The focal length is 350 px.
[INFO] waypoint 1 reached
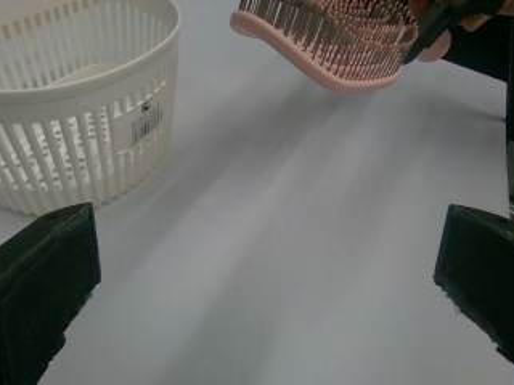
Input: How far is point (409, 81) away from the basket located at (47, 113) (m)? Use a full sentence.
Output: Measured in 3D, the distance from point (409, 81) to the basket located at (47, 113) is 0.424 m.
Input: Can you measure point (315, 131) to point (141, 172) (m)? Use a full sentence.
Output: Taking depth into account, point (315, 131) and point (141, 172) are 0.174 m apart.
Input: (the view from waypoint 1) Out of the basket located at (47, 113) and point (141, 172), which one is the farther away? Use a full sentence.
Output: Looking at the basket located at (47, 113) and point (141, 172), the one further back is point (141, 172).
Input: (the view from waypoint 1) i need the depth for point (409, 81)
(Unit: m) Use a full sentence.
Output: Along the camera's viewing axis, point (409, 81) is 0.449 m out.
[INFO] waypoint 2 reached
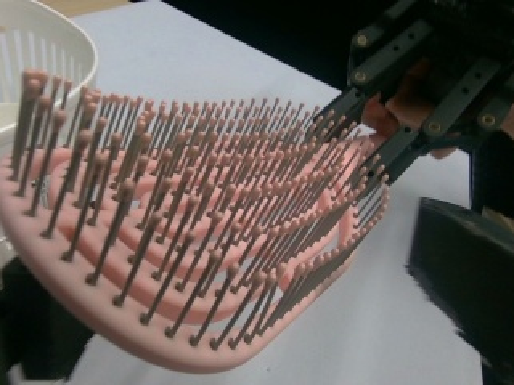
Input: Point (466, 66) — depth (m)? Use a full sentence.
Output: The camera sees point (466, 66) at a depth of 0.173 m.
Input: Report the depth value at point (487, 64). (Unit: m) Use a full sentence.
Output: The distance from the camera to point (487, 64) is 0.162 m.
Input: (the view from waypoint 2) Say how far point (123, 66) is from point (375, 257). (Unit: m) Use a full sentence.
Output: The estimated distance from point (375, 257) to point (123, 66) is 0.314 m.
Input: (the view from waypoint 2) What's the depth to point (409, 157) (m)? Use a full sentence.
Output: The depth of point (409, 157) is 0.160 m.
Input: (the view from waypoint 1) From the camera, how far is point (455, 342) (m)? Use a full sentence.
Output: As far as I can tell, point (455, 342) is 0.226 m from the camera.
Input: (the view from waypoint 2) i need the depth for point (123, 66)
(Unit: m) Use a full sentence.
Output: The z-distance from the camera to point (123, 66) is 0.365 m.
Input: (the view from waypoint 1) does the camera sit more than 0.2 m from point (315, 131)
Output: yes
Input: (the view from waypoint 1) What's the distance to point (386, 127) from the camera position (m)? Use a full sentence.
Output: From the lens, point (386, 127) is about 0.371 m away.
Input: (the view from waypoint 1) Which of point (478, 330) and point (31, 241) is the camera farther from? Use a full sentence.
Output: Of point (478, 330) and point (31, 241), the more remote from the camera is point (478, 330).
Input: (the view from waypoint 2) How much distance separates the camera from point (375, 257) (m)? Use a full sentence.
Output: The camera sees point (375, 257) at a depth of 0.288 m.
